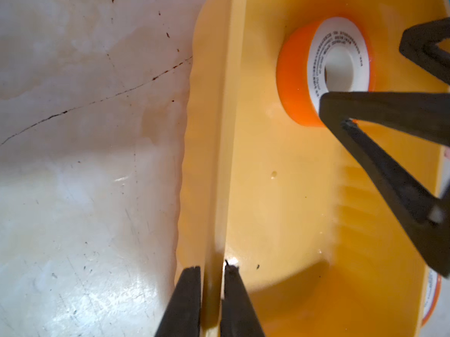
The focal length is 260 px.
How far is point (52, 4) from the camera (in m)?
0.118
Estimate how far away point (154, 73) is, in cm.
14.0
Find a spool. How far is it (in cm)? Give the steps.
Position in the image: (325, 55)
Opposite edges: (280, 100), (363, 37)
Size in the image = sqrt((363 - 280)^2 + (100 - 37)^2) = 104 px
Physical size ≈ 6.9 cm
Depth = focal length * physical size / size in the image = 260 * 6.9 / 104 = 17.2 cm
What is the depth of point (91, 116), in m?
0.129
